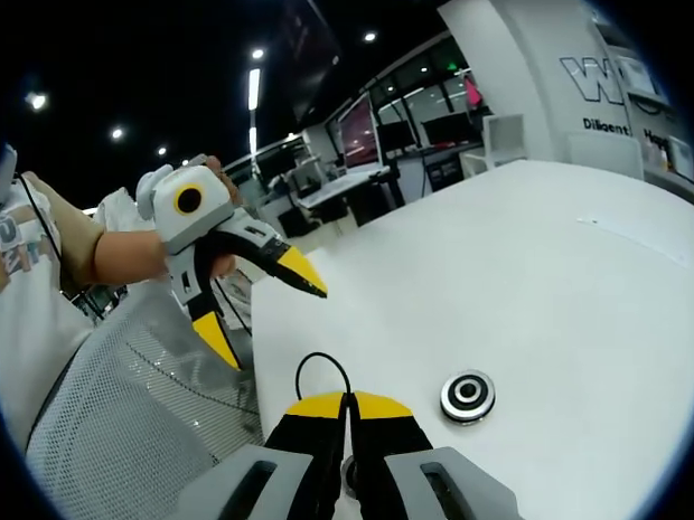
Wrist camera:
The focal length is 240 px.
| the surface at x=325, y=405 camera distance | 8.1 cm |
| the surface at x=471, y=141 camera distance | 178.3 cm |
| the surface at x=535, y=341 camera distance | 15.5 cm |
